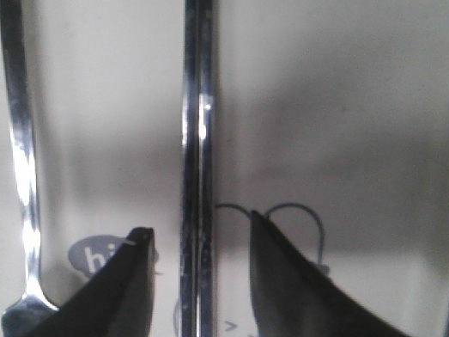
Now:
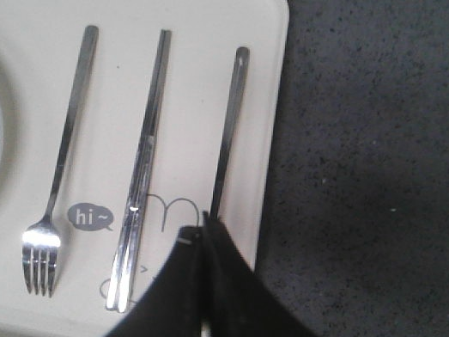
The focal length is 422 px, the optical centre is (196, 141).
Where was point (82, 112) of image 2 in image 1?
[40, 57]
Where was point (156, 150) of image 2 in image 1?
[221, 115]
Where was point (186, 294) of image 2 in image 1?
on the gripper
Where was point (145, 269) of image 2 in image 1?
[233, 325]
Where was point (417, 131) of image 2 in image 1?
out of view
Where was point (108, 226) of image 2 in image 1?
[152, 267]
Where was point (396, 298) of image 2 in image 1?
out of view
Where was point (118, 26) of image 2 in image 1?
out of view
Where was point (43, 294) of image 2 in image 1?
out of view
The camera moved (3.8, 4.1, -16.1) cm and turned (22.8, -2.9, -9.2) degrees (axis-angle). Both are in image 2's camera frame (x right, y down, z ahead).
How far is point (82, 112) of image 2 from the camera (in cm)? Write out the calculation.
Match in image 1: (40, 57)
Lens distortion: small
Without the rotation = (40, 57) rotated by (-22.8, 2.9, 9.2) degrees = (67, 205)
Disparity in y = 205 - 112 = 93 px
Pixels from centre = 205 - 141 = 64 px
Depth = (focal length * move down - pixels from centre * move ahead) / disparity = (422 * 4.1 - 64 * (-16.1)) / 93 = (1730.2 - (-1030.4)) / 93 = 2760.6 / 93 = 29.7 cm
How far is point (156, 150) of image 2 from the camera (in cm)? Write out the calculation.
Match in image 1: (221, 115)
Lens distortion: small
Without the rotation = (221, 115) rotated by (-22.8, 2.9, 9.2) degrees = (235, 295)
Disparity in y = 295 - 150 = 145 px
Pixels from centre = 295 - 141 = 154 px
Depth = (focal length * move down - pixels from centre * move ahead) / disparity = (422 * 4.1 - 154 * (-16.1)) / 145 = (1730.2 - (-2479.4)) / 145 = 4209.6 / 145 = 29.0 cm
